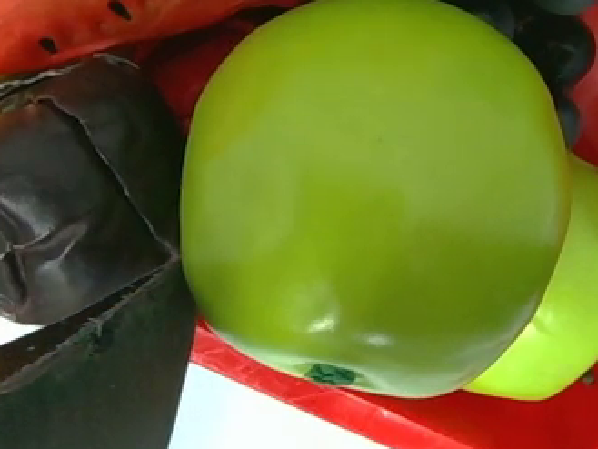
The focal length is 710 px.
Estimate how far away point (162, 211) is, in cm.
14.8
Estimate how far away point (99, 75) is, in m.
0.146
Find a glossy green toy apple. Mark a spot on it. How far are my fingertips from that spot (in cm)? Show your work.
Where the fingertips would meet: pixel (400, 274), depth ≈ 14.9 cm
Glossy green toy apple: pixel (375, 202), depth ≈ 11.6 cm
Forward = object depth − fingertip depth = 11.6 − 14.9 = -3.3 cm
Right of the fingertips ≈ -0.4 cm
Down from the fingertips ≈ -1.5 cm
Total distance = √(forward² + right² + down²) = √((-3.3)² + (-0.4)² + (-1.5)²) = 3.6 cm
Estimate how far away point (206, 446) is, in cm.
30.0
